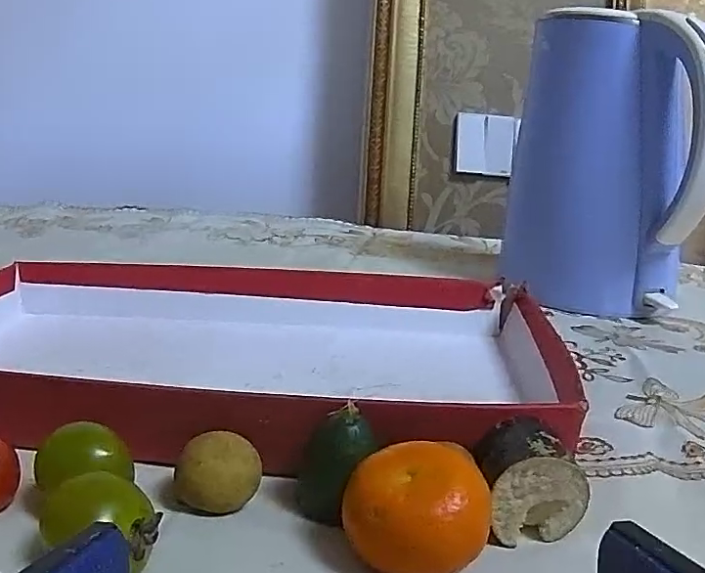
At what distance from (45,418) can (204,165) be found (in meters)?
0.936

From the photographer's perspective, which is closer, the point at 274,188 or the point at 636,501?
the point at 636,501

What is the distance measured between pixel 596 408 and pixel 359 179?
818mm

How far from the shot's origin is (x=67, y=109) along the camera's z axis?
113.1 cm

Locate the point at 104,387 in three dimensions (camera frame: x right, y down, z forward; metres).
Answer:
(-0.092, 0.036, 0.259)

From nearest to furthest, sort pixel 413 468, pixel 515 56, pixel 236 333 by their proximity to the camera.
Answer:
1. pixel 413 468
2. pixel 236 333
3. pixel 515 56

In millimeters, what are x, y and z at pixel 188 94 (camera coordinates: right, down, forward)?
(-264, -313, 1136)

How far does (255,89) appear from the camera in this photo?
3.733 feet

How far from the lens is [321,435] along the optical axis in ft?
0.786

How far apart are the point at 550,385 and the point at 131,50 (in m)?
1.011

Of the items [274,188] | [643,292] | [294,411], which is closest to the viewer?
[294,411]

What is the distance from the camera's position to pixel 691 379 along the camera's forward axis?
388 mm

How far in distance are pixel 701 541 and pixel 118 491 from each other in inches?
7.71

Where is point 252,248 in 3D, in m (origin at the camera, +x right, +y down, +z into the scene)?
(-0.093, -0.036, 0.678)

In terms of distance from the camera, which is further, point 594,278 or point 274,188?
point 274,188

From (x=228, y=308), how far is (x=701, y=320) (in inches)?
14.27

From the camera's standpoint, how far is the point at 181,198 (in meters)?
1.169

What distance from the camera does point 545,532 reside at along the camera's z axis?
229 millimetres

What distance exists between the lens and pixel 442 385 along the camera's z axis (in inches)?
14.38

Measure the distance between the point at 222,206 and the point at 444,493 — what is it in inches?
40.09

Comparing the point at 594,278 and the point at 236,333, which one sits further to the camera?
the point at 594,278

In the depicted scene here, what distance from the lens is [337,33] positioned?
1123 millimetres

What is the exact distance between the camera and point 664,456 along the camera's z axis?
29.4 cm
